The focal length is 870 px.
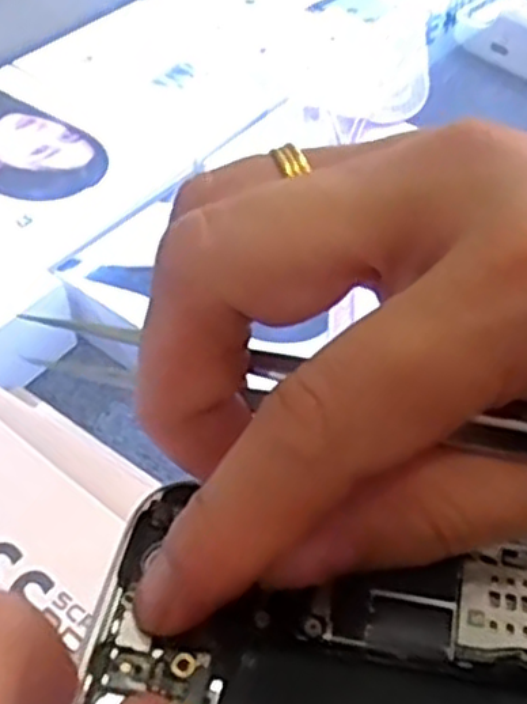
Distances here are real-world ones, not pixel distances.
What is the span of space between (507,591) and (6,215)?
46.5cm

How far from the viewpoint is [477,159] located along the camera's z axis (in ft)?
0.411

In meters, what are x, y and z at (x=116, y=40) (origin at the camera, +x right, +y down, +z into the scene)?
(-0.114, -0.243, 0.675)

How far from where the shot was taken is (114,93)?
2.100 feet

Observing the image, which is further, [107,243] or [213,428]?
[107,243]

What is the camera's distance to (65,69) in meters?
0.654

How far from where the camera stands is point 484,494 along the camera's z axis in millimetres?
132

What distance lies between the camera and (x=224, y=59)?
652mm

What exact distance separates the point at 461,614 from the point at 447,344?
48 millimetres

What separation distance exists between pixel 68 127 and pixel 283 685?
53.3 centimetres

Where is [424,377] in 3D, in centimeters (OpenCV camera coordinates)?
(2.2, 0.3, 11.5)

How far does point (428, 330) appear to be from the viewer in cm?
11.6

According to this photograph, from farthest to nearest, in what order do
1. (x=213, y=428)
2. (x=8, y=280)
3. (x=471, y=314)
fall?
(x=8, y=280)
(x=213, y=428)
(x=471, y=314)

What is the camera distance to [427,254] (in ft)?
0.414

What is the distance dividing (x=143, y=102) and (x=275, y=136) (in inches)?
4.20

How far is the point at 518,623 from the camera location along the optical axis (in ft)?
0.447

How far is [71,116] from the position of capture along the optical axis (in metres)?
0.621

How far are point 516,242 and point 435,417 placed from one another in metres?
0.026

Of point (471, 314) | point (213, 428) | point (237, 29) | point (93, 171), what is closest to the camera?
point (471, 314)

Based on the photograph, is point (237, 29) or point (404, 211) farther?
point (237, 29)

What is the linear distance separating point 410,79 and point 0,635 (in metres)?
0.594

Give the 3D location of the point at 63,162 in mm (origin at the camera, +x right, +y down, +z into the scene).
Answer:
(-130, -125, 577)

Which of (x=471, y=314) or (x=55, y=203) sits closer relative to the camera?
(x=471, y=314)
